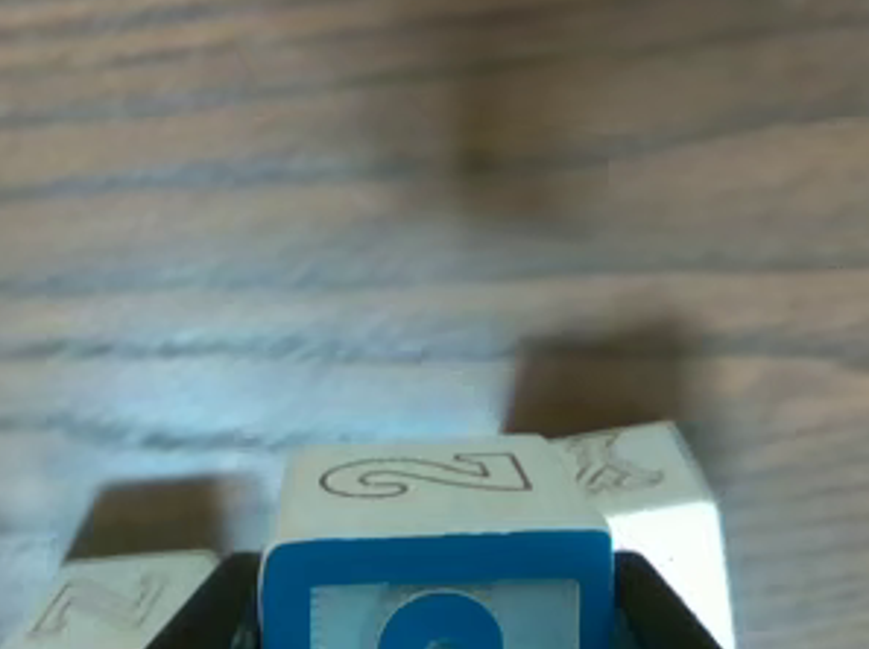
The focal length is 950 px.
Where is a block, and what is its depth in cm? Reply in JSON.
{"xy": [437, 556], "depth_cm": 8.1}
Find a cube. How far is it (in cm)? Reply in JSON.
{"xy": [639, 477], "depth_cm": 14.6}
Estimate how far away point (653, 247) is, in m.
0.16
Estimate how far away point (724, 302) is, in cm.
15.9
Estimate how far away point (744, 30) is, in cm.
14.9
